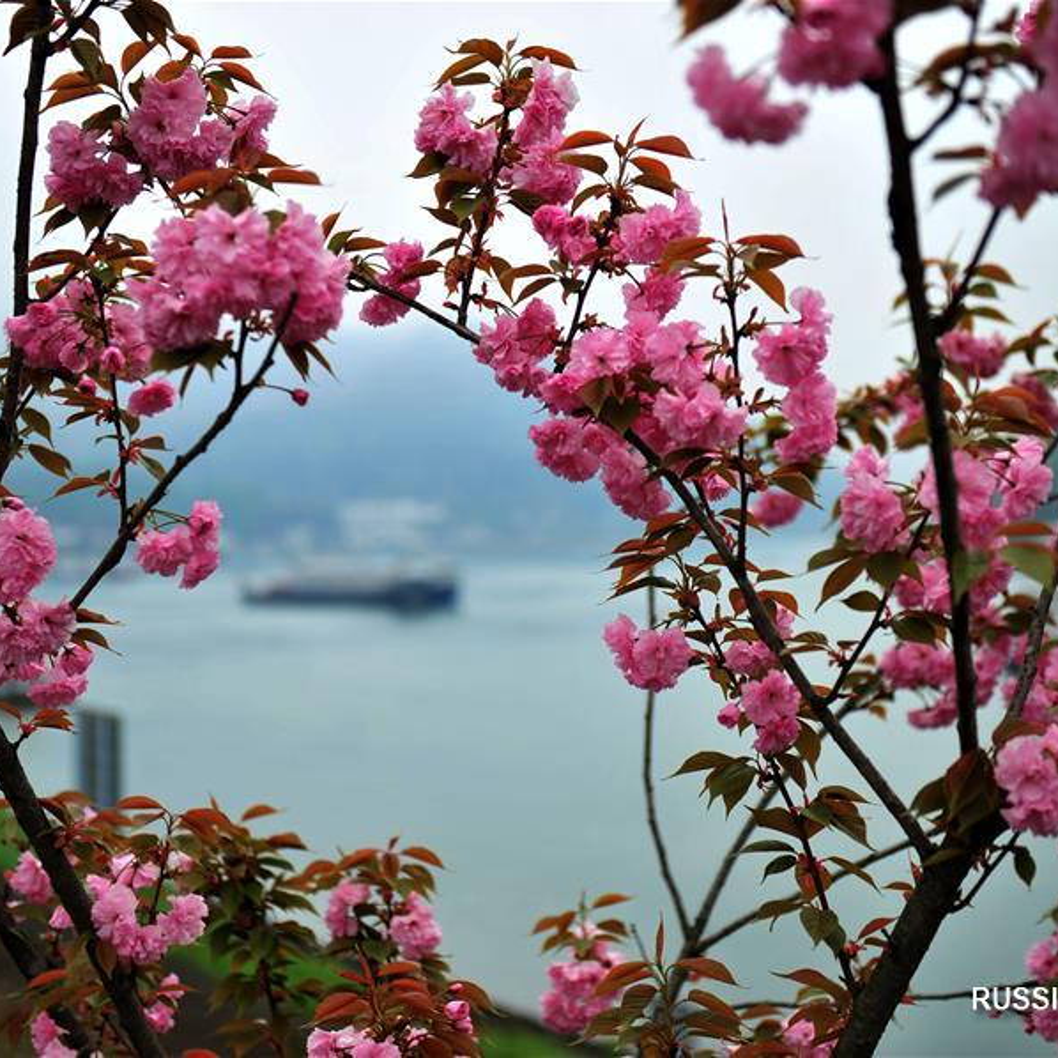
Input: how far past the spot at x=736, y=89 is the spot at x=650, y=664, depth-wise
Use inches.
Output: 9.8
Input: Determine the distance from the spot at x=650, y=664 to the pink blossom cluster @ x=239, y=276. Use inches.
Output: 16.1
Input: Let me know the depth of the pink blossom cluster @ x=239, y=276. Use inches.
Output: 35.6
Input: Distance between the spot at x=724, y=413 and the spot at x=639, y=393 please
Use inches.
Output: 2.5
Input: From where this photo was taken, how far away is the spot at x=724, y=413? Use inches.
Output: 38.3
